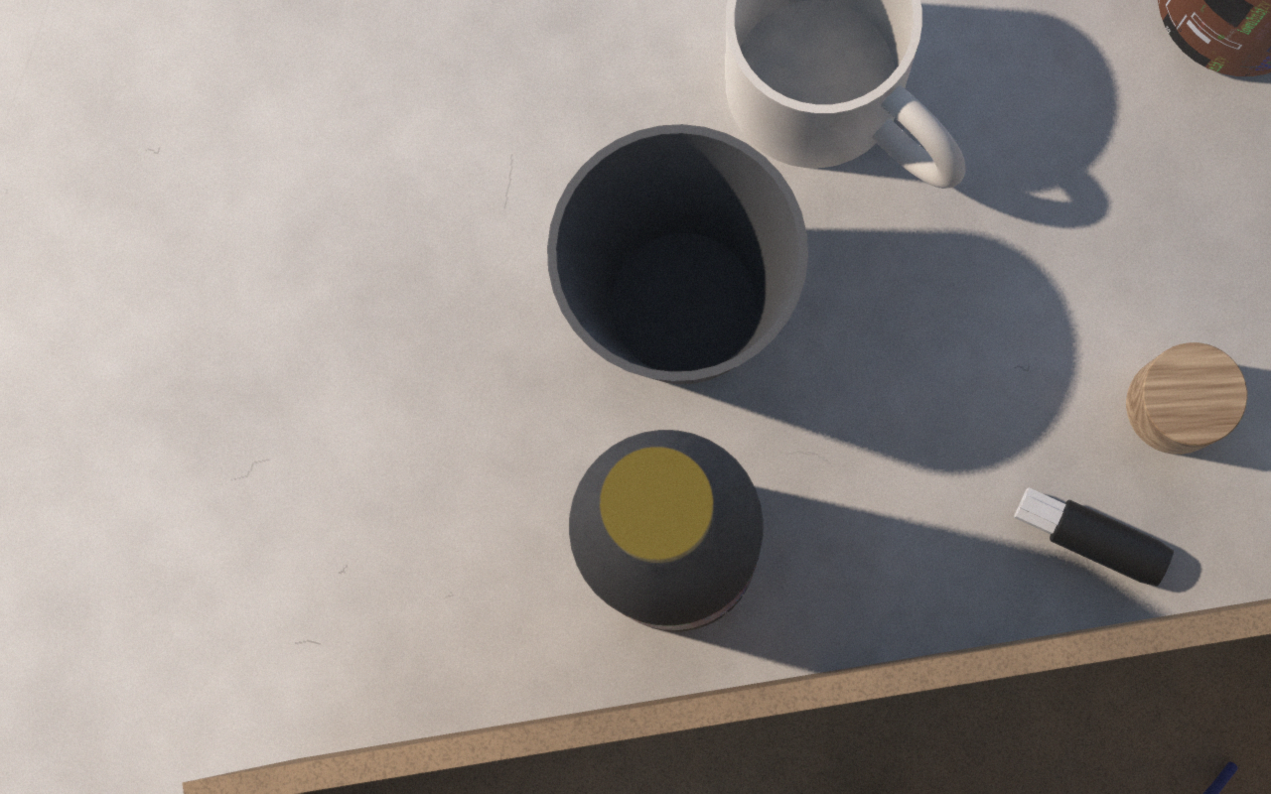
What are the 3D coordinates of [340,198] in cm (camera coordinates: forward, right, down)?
(82.1, -11.3, -7.6)

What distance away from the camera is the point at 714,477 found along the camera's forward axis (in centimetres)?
63.4

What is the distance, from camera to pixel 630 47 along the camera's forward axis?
824mm

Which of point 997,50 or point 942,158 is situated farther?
point 997,50

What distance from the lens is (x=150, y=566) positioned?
80.6 centimetres

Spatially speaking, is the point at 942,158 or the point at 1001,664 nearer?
the point at 1001,664

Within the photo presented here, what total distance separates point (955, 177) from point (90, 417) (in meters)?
0.335

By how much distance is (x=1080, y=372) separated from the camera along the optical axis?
80.1 cm

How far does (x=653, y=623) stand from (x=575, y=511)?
0.144 ft

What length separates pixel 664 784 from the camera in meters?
0.785

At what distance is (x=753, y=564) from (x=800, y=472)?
0.147m

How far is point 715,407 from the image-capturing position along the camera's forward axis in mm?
805

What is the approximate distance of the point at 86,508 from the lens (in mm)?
810

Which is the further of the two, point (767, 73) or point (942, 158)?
point (767, 73)

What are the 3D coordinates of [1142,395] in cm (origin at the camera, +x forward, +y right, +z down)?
(76.7, 18.1, -0.1)

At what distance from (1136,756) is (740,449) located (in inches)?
7.17

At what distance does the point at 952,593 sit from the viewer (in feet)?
2.601
